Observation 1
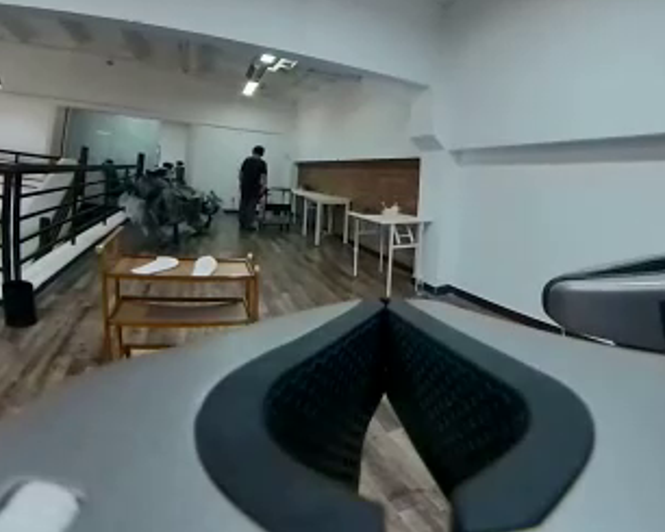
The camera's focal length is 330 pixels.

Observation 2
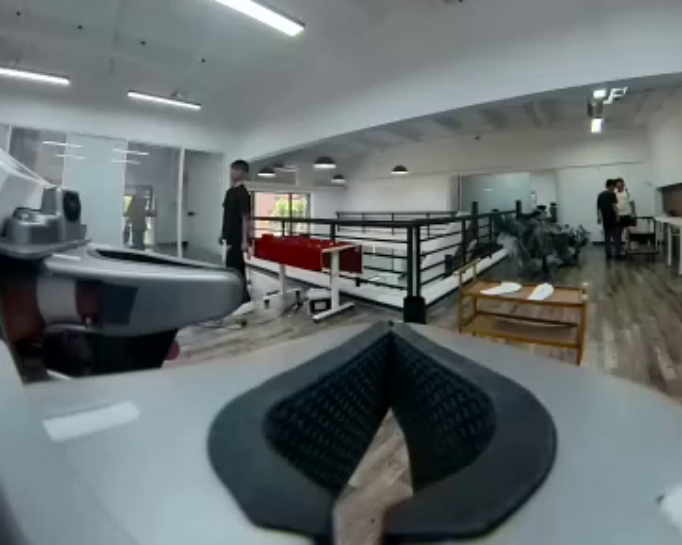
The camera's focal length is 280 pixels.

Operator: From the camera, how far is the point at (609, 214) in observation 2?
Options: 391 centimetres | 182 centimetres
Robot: 391 centimetres
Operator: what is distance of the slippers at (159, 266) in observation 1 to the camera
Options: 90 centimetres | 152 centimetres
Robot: 152 centimetres
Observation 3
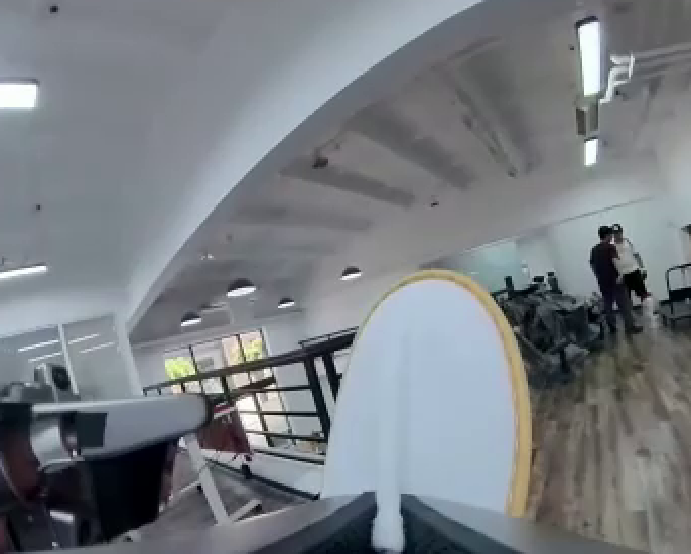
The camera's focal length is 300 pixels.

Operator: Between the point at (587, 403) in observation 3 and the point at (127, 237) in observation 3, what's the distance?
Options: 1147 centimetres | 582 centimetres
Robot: 582 centimetres
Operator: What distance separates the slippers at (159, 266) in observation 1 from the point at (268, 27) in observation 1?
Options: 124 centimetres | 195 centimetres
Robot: 195 centimetres
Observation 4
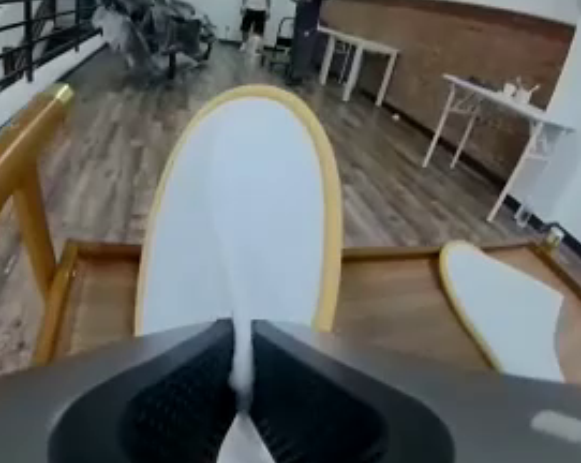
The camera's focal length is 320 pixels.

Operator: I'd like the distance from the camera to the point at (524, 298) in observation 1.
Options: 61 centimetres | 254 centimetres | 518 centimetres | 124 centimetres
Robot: 254 centimetres
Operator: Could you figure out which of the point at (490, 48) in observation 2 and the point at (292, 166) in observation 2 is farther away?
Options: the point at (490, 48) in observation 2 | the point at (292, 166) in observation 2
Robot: the point at (292, 166) in observation 2
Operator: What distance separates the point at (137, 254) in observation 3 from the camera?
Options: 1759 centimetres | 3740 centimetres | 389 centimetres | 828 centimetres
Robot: 389 centimetres
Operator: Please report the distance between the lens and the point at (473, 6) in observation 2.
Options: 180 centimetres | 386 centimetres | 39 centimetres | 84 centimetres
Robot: 180 centimetres
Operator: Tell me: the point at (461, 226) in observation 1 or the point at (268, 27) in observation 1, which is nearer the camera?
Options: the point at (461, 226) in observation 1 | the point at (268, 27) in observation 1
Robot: the point at (268, 27) in observation 1
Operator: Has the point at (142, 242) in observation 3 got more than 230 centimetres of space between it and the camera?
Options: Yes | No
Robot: Yes
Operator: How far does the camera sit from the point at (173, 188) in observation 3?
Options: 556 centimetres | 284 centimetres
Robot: 284 centimetres
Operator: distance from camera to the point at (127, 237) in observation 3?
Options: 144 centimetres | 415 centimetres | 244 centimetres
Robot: 415 centimetres
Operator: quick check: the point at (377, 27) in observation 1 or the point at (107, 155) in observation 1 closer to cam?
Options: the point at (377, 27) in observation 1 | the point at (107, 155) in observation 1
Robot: the point at (377, 27) in observation 1
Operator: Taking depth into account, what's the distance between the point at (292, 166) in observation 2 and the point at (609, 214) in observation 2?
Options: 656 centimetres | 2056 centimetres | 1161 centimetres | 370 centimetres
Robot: 656 centimetres
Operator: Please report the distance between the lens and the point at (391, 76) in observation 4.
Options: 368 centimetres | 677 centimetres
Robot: 368 centimetres
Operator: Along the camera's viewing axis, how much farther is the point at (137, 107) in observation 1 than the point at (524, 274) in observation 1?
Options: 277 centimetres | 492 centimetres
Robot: 277 centimetres
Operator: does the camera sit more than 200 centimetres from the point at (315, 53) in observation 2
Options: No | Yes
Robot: Yes
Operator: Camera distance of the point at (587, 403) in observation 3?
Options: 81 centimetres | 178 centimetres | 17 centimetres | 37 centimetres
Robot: 178 centimetres
